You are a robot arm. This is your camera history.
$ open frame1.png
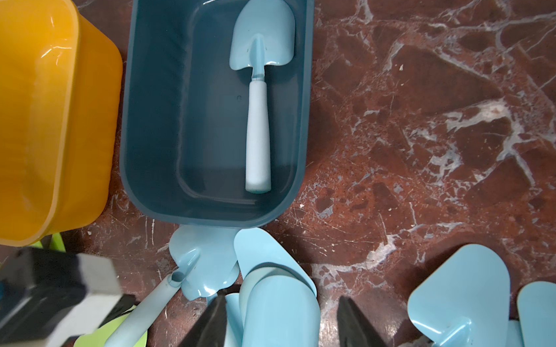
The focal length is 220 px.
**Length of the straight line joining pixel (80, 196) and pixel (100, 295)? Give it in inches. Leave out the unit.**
6.1

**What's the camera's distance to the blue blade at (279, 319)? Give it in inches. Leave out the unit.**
7.9

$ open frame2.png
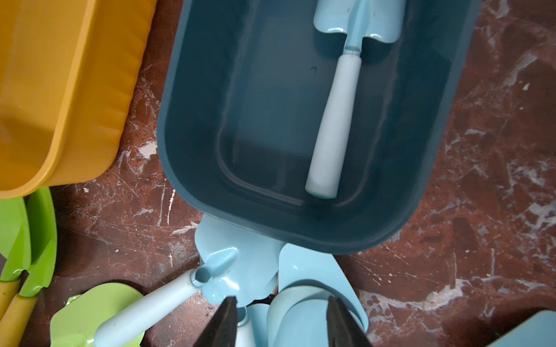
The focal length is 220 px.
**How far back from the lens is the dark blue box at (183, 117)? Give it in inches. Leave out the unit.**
6.2

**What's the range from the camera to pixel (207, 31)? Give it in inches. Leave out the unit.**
6.4

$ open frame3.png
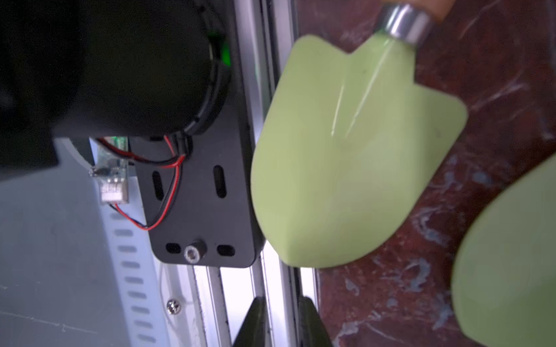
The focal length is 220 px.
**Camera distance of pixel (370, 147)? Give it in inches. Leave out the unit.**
3.3

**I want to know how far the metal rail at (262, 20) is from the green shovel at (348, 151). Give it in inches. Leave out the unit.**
2.8

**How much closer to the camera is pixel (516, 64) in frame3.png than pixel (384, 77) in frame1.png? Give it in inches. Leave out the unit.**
5.5

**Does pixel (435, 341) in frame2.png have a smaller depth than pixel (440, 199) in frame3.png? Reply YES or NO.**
NO

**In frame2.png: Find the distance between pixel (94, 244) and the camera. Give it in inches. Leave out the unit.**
8.9

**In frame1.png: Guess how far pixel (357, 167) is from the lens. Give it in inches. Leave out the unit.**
8.7

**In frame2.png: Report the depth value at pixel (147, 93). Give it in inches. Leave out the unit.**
8.6

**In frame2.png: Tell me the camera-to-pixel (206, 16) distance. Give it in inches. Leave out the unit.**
6.2

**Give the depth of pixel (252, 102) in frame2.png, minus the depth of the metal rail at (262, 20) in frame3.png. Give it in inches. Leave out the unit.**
3.8

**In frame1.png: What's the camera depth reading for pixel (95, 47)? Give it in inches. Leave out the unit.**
9.7

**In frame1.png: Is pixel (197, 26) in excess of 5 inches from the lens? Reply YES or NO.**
YES

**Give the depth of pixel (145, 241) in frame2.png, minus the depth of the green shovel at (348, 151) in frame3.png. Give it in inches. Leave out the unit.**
5.2

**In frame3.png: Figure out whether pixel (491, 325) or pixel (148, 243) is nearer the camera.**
pixel (491, 325)

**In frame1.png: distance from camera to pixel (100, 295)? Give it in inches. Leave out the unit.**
5.3

